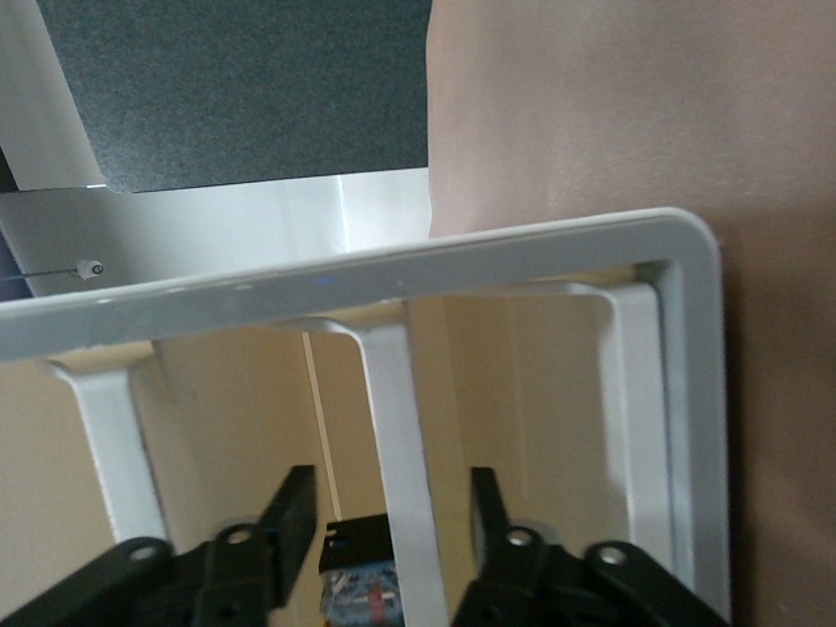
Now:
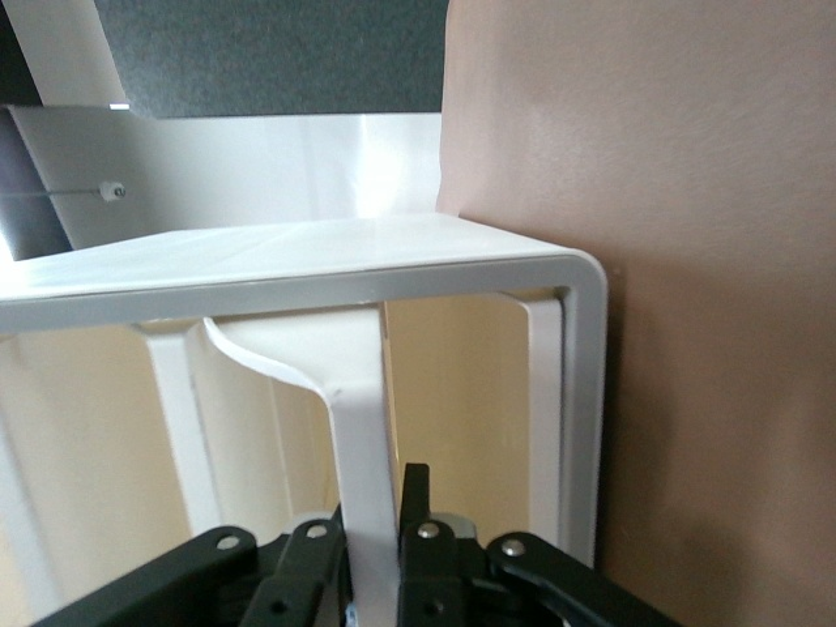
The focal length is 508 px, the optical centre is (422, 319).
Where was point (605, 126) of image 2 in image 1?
[676, 60]
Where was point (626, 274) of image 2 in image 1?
[740, 244]
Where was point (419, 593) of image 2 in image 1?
on the gripper
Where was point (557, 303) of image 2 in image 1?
[647, 287]
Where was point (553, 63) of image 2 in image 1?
[578, 24]
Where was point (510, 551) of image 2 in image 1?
on the gripper
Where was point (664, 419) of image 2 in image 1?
out of view
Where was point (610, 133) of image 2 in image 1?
[687, 66]
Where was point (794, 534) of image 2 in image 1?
out of view
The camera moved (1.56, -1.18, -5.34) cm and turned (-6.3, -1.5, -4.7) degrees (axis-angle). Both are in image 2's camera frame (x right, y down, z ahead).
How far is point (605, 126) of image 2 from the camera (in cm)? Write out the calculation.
Same point in image 1: (676, 60)
Lens distortion: small
With the camera's turn undone = (676, 60) rotated by (6.3, 1.5, 4.7) degrees = (734, 5)
Parallax in x = 734 − 605 = 129 px
Pixels from centre = 734 − 422 = 312 px
Depth = (focal length × move right − pixels from centre × move ahead) ÷ parallax = (508 × 1.56 − 312 × (-5.34)) ÷ 129 = (792.48 − (-1666.08)) ÷ 129 = 2458.56 ÷ 129 = 19.1 cm
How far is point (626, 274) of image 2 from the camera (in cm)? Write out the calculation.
Same point in image 1: (740, 244)
Lens distortion: small
With the camera's turn undone = (740, 244) rotated by (6.3, 1.5, 4.7) degrees = (773, 212)
Parallax in x = 773 − 626 = 147 px
Pixels from centre = 773 − 422 = 351 px
Depth = (focal length × move right − pixels from centre × move ahead) ÷ parallax = (508 × 1.56 − 351 × (-5.34)) ÷ 147 = (792.48 − (-1874.34)) ÷ 147 = 2666.82 ÷ 147 = 18.1 cm
